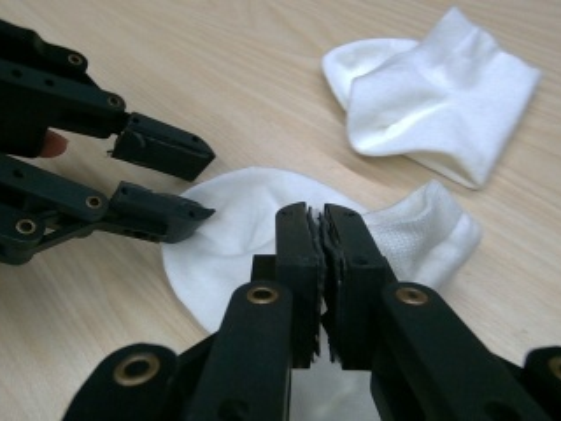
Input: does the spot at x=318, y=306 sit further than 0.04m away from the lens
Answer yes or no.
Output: yes
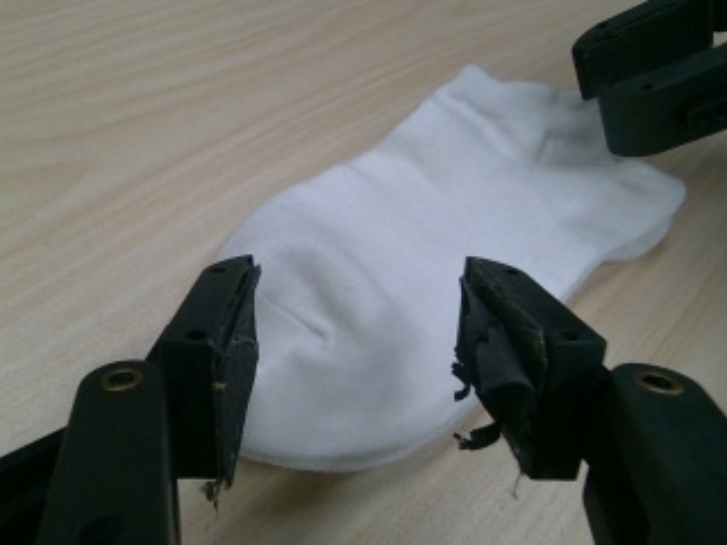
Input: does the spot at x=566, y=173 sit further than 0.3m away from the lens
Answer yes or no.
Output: no
